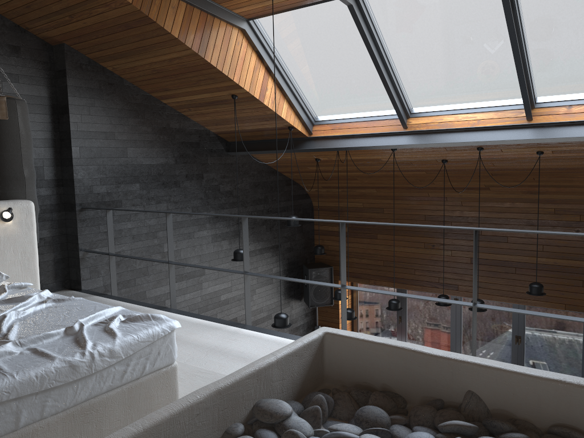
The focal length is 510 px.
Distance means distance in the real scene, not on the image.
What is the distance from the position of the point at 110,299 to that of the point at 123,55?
8.28ft

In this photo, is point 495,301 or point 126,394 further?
point 495,301

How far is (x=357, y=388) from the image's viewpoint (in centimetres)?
209

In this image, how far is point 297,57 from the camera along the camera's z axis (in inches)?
227

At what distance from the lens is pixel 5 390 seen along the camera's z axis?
5.55 ft

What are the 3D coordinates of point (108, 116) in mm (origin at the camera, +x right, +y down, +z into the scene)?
(-2072, -1141, 5697)

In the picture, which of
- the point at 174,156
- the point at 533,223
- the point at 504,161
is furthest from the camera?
the point at 533,223

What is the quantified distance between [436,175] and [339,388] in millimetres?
5300

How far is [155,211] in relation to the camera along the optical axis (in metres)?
4.77

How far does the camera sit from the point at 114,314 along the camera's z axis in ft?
7.92

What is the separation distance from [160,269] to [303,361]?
15.2ft

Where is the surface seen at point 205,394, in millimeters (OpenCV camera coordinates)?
(-286, 581, 1661)

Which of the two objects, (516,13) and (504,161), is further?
(504,161)

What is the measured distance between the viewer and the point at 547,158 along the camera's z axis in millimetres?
5731

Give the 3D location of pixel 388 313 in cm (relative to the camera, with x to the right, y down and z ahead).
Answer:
(173, 172, 908)

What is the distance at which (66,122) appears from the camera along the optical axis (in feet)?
17.6

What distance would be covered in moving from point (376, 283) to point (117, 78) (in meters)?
5.22

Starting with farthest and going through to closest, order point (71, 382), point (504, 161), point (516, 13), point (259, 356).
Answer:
point (504, 161) > point (516, 13) > point (259, 356) > point (71, 382)

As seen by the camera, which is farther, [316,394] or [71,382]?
[316,394]

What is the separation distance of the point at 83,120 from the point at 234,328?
2.96 metres

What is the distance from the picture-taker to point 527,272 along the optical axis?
284 inches

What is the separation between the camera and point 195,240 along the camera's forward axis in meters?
6.87

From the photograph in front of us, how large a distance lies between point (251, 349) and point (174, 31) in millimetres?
2974
